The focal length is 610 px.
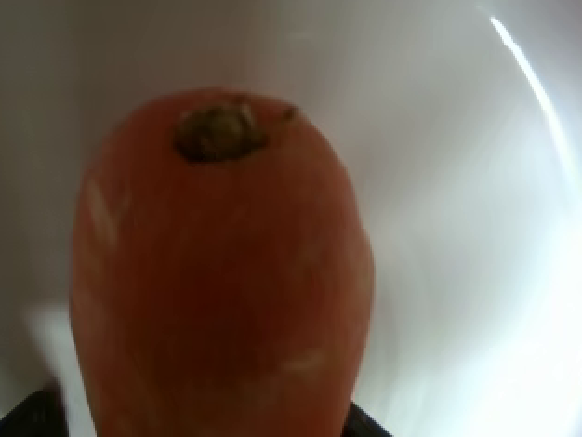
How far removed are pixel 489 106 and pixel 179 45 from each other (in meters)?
0.04

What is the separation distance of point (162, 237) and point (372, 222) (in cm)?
3.2

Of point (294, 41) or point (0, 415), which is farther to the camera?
point (0, 415)

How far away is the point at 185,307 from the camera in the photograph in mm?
63

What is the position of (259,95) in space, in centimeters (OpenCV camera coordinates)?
(-0.4, -1.4, 7.2)

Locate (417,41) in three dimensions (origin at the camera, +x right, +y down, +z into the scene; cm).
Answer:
(1.4, -2.1, 7.3)

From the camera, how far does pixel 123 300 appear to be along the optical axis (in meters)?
0.06

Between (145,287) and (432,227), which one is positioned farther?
(432,227)

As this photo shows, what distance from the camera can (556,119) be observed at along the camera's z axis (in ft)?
0.26

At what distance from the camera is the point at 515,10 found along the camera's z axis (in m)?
0.07

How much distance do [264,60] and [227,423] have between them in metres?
0.04

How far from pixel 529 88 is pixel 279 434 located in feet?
0.17

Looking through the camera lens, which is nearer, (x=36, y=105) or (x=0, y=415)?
(x=36, y=105)

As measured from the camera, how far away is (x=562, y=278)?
0.09m

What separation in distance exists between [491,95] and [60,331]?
0.07 meters

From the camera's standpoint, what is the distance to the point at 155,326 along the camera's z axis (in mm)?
64

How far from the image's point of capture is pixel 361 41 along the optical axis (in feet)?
0.24

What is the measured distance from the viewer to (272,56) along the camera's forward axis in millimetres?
72

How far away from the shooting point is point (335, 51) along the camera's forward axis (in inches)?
2.86

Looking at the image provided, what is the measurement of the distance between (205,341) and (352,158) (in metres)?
0.03

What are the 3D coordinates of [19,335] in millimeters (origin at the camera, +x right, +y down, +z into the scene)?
(-41, 18, 86)
